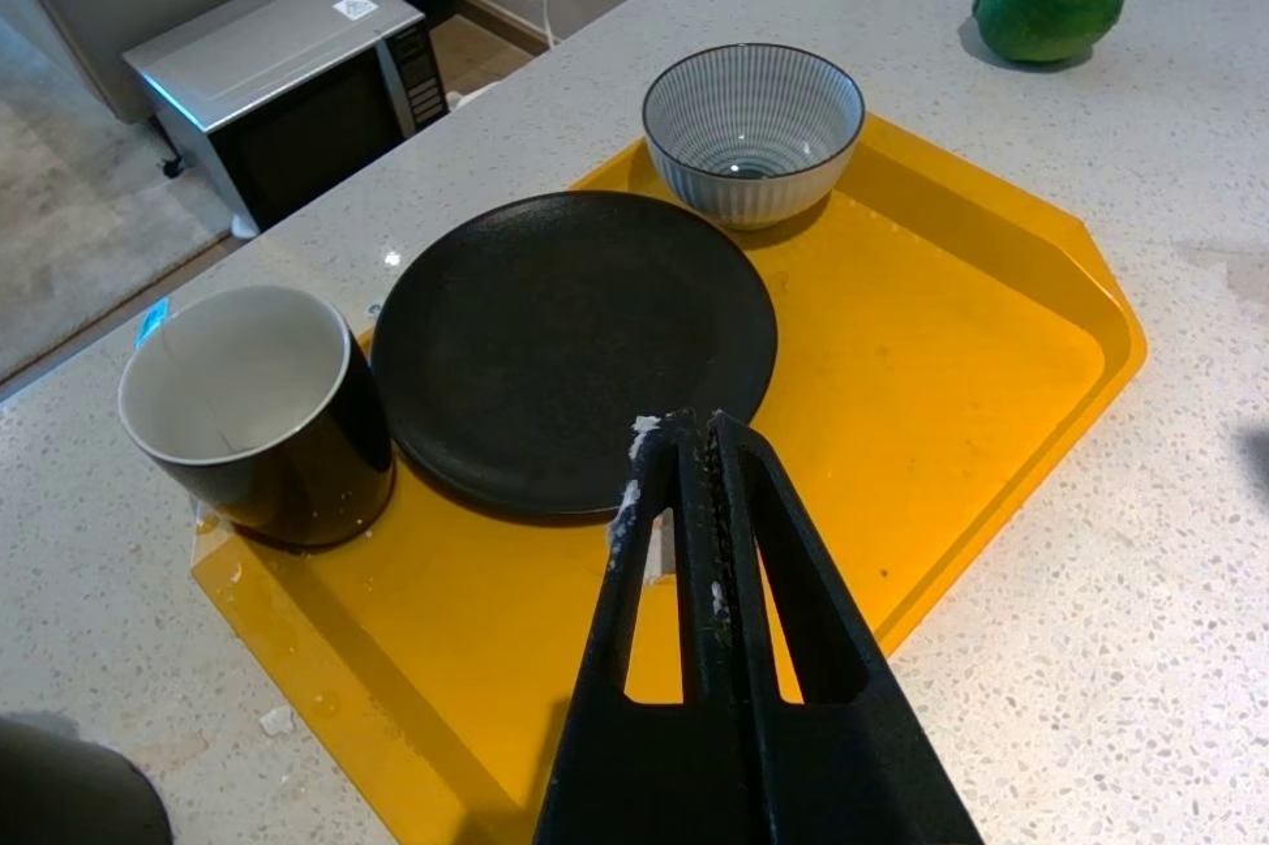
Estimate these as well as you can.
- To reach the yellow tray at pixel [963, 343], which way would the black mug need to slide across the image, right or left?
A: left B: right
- B
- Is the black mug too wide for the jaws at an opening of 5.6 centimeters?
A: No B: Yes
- B
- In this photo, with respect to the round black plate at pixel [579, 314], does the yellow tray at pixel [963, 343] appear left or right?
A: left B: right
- B
